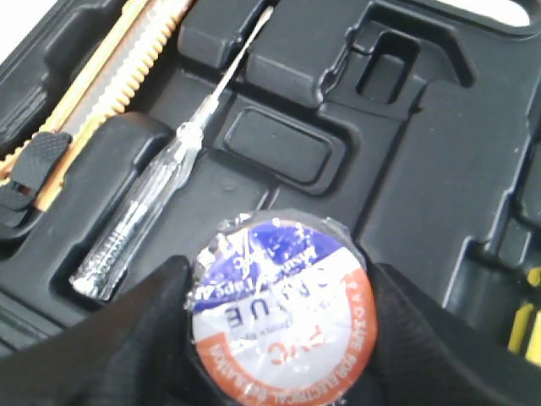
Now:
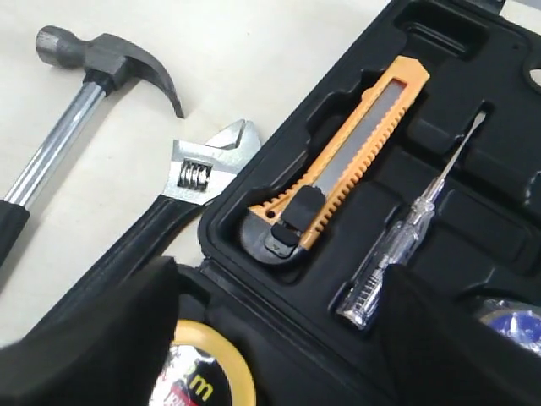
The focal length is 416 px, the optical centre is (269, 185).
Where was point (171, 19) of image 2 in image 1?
out of view
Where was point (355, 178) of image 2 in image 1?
[111, 114]
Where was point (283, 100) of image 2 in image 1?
hidden
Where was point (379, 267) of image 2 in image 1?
[124, 218]
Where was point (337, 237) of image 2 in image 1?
[76, 190]
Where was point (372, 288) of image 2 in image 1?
[112, 246]
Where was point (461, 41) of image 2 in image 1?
out of view
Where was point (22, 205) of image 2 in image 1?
out of view
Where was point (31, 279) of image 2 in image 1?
out of view
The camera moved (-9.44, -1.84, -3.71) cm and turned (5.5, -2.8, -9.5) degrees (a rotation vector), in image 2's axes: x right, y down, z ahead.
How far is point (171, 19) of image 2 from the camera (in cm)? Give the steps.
Match in image 1: out of view, so can't triangulate
Estimated depth ≈ 28.1 cm
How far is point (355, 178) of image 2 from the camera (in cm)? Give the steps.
Match in image 1: (111, 114)
Lens distortion: small
With the camera's turn undone = (111, 114) rotated by (-5.5, 2.8, 9.5) degrees = (146, 133)
Disparity in x = 146 − 355 = -209 px
Pixels from centre = 146 − 269 = -123 px
Depth = (focal length × move right − pixels from centre × move ahead) / disparity = (416 × (-9.44) − (-123) × (-3.71)) / (-209) = (-3927.04 − 456.33) / (-209) = -4383.37 / (-209) = 21.0 cm
